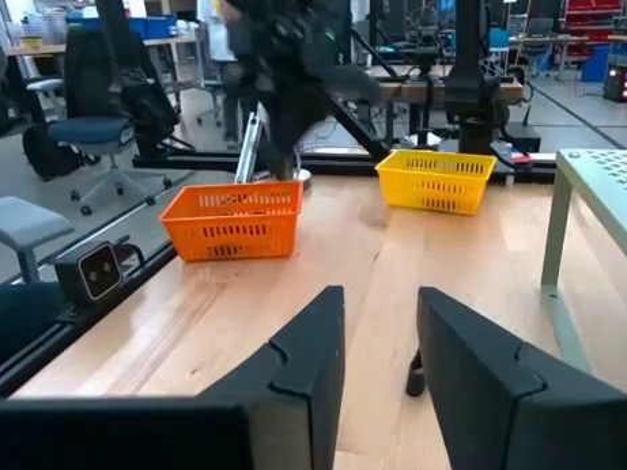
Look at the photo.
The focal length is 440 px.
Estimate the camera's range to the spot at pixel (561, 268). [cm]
44 centimetres
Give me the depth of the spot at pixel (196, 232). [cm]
49 centimetres
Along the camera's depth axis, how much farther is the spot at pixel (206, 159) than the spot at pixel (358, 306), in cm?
44 centimetres
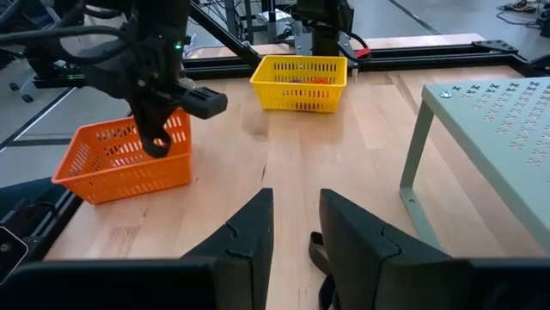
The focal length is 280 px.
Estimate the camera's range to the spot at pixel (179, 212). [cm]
33 centimetres
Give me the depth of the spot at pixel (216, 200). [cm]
34 centimetres
